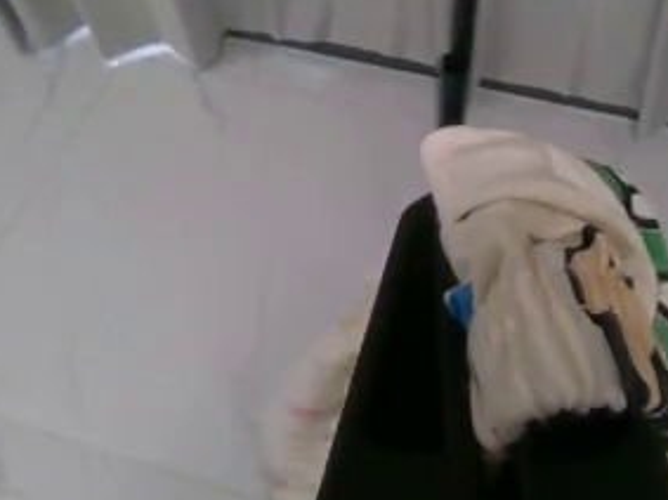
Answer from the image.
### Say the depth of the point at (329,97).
1.60 m.

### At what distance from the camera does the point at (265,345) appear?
1.32 m.

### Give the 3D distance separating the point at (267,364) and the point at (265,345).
0.04 m.

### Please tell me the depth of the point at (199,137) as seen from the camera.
1.56 m.

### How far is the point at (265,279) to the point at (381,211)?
0.25 m.

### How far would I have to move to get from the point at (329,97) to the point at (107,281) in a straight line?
0.57 m.

